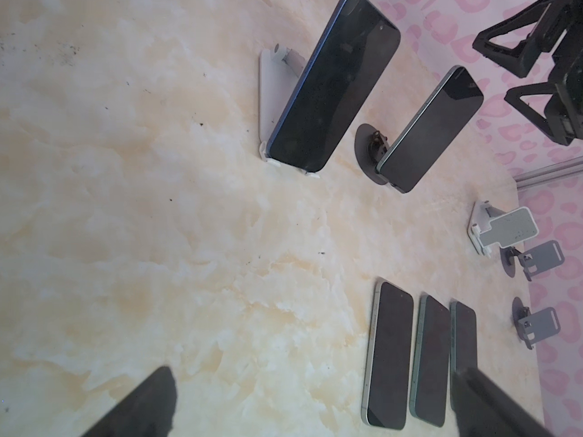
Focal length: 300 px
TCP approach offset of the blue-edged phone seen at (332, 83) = 22.5 centimetres
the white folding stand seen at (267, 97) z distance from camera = 32.0 centimetres
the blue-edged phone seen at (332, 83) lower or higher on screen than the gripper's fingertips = higher
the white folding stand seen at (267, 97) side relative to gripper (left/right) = left
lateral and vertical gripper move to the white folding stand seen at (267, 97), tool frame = 4.5 centimetres left / 4.6 centimetres up
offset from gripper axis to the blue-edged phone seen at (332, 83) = 2.0 centimetres right / 6.4 centimetres up
